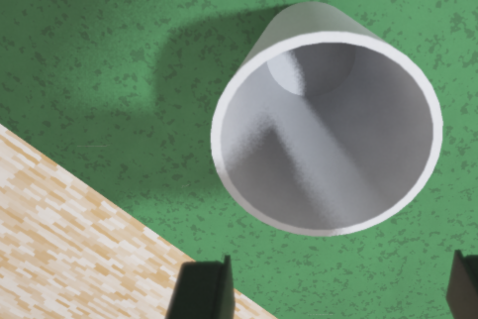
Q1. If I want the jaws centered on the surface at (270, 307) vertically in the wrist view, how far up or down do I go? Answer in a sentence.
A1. Go 0.185 m down.

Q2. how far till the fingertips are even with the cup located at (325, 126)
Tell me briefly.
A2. Approx. 0.123 m.

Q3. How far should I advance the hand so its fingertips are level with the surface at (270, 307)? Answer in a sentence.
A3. It's 0.162 m.

